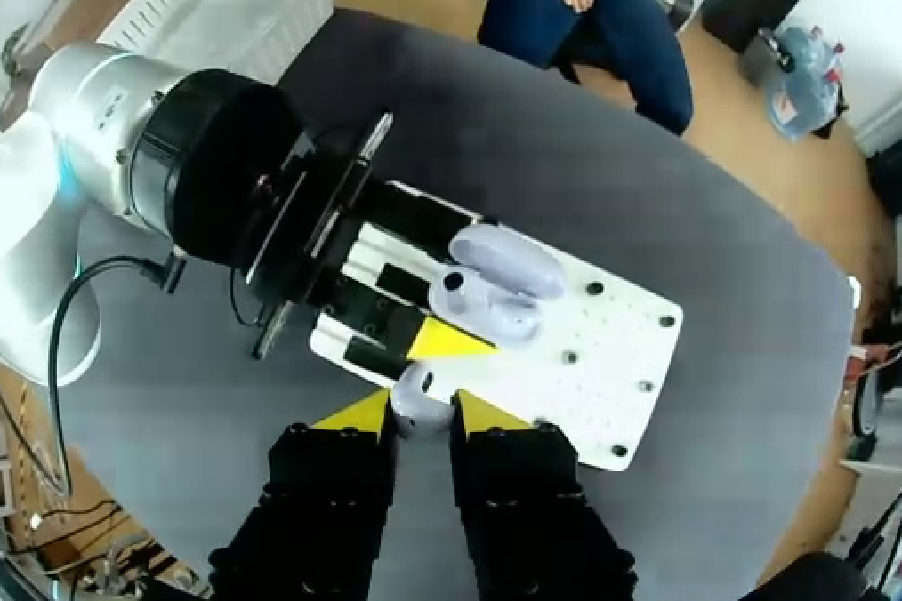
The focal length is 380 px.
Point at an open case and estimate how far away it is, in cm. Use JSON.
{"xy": [484, 312], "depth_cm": 14.7}
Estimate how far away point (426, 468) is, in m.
0.28
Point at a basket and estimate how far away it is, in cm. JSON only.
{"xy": [228, 6], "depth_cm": 39.0}
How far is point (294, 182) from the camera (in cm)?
15.7
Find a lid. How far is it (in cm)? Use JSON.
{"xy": [506, 264], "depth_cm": 14.0}
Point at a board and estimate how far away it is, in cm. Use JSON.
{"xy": [600, 361], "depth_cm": 28.7}
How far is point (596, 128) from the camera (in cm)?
34.0
